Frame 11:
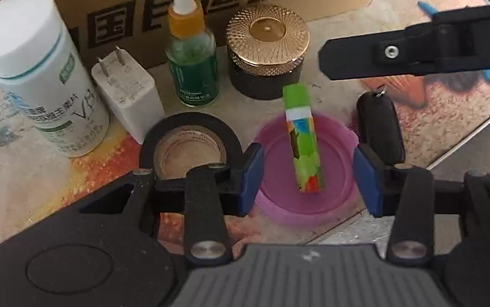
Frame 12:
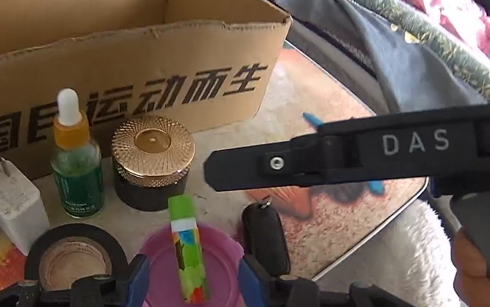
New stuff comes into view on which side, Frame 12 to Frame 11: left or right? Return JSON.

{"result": "left"}

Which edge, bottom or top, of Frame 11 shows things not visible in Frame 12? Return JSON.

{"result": "bottom"}

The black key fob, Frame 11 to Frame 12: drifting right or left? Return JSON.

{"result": "left"}

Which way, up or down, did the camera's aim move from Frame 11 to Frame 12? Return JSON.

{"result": "up"}

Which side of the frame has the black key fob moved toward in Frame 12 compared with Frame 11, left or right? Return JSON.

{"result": "left"}

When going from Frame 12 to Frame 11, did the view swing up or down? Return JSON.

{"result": "down"}

